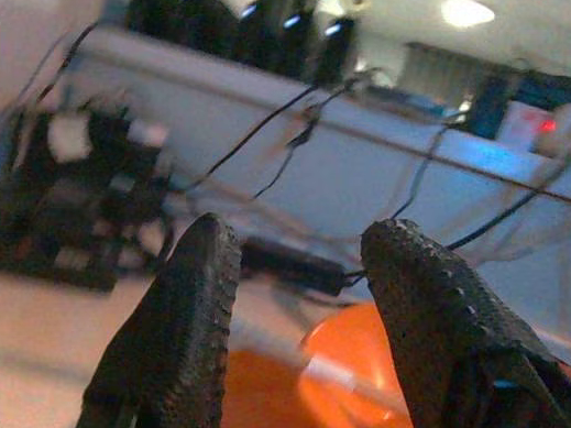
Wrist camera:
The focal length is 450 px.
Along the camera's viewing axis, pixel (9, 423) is 215 mm out.
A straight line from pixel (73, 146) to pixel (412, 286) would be 507 mm long.
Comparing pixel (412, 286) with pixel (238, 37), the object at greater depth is pixel (238, 37).
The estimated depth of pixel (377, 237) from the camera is 99 mm.
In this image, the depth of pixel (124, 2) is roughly 697 mm.
